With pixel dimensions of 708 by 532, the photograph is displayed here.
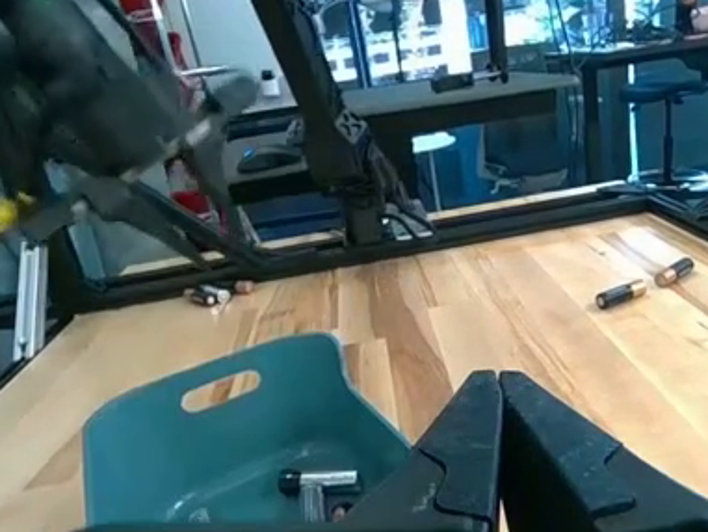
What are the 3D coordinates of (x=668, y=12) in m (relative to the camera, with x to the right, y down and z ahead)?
(1.382, -1.123, 2.525)

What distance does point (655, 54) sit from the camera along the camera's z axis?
2325mm

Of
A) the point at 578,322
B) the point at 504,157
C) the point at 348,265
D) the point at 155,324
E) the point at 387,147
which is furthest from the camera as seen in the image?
the point at 504,157

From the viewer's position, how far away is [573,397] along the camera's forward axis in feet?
1.303

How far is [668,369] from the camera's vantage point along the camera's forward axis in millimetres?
403

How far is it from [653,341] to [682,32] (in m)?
2.491

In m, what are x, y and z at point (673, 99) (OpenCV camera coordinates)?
(1.779, -0.934, 3.176)

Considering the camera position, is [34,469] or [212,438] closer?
[212,438]

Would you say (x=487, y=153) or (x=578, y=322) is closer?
(x=578, y=322)

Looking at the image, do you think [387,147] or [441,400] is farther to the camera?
[387,147]

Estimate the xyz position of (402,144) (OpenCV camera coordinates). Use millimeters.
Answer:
(97, -234, 1174)

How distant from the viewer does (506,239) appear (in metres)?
0.746

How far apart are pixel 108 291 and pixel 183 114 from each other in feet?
1.530

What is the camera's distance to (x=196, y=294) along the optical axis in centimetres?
73.6

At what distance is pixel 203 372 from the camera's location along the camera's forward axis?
1.199 feet

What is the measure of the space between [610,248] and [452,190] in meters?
2.975

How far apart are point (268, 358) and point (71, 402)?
0.855 ft

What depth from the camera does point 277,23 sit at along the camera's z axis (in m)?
0.619

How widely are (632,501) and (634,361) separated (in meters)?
0.408

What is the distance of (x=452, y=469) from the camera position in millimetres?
67

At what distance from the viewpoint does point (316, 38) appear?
66.0cm

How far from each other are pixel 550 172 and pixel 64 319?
2.874m

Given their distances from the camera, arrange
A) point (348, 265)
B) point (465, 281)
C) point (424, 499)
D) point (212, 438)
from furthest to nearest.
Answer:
1. point (348, 265)
2. point (465, 281)
3. point (212, 438)
4. point (424, 499)
